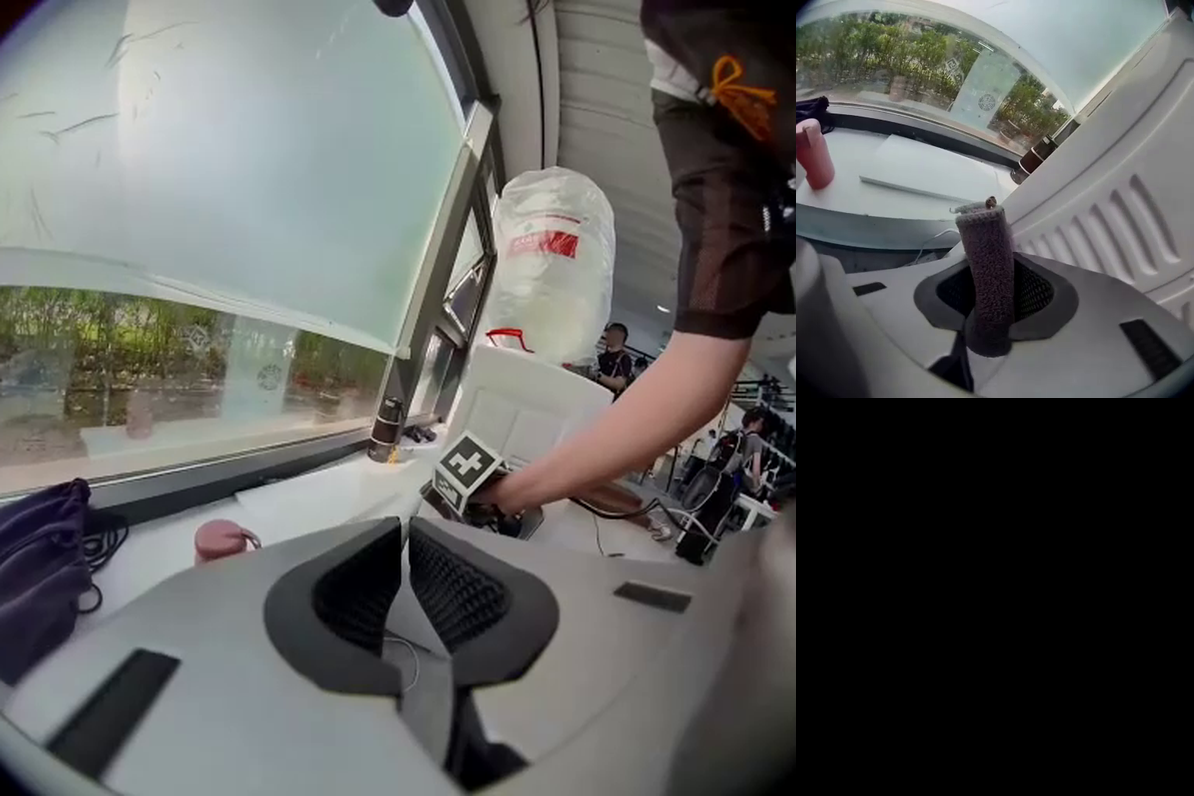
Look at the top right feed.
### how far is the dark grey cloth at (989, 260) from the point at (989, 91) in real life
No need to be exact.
58 cm.

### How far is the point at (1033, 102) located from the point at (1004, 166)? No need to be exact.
35 cm.

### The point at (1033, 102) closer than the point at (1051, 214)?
No.

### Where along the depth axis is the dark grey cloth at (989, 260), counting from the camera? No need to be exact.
7 cm.

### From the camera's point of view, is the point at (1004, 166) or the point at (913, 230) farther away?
The point at (1004, 166).

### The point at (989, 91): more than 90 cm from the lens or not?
No.

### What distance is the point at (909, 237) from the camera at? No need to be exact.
30 cm.

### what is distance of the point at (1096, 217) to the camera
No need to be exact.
6 cm.

